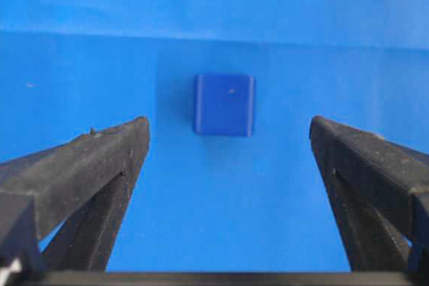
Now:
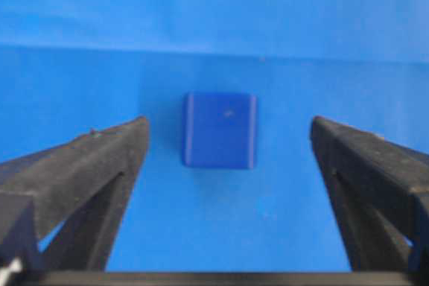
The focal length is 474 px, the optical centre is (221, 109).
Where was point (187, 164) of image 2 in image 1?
[196, 132]
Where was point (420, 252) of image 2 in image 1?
on the gripper
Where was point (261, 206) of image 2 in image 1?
[257, 169]
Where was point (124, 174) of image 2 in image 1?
on the gripper
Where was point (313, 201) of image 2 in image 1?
[301, 165]
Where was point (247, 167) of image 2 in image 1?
[247, 137]
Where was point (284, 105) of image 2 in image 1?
[278, 84]
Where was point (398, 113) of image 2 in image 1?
[375, 91]
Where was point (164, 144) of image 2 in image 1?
[176, 117]
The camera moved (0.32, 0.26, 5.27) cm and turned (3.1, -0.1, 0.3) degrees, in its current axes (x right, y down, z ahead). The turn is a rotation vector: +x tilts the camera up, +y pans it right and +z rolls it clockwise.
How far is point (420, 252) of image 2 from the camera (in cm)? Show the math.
Match in image 1: it moves with the camera, so can't triangulate
Depth by eye ~ 9.0 cm
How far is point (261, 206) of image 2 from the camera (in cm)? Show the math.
Match in image 1: (257, 169)
Lens distortion: small
With the camera's turn undone = (257, 169) rotated by (-3.1, 0.1, -0.3) degrees = (259, 195)
Disparity in y = 195 - 206 = -11 px
Pixels from centre = 195 - 109 = 86 px
Depth = (focal length * move down - pixels from centre * move ahead) / disparity = (474 * 0.26 - 86 * 5.27) / (-11) = (123.24 - 453.22) / (-11) = -329.98 / (-11) = 30.0 cm
